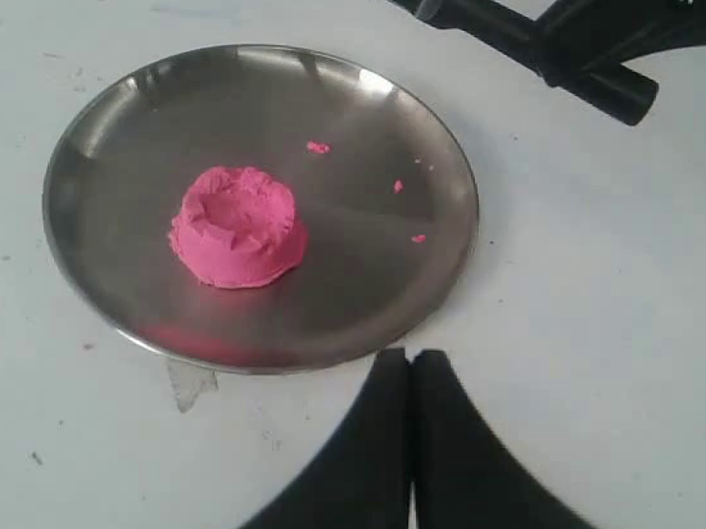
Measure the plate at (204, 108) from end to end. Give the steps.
True size ≈ 25.7 cm
Endpoints: (44, 208), (476, 208)
Apparent size = 476 − 44 = 432 px
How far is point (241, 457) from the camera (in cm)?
30.9
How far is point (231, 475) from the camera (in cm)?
30.4
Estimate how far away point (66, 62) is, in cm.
44.7
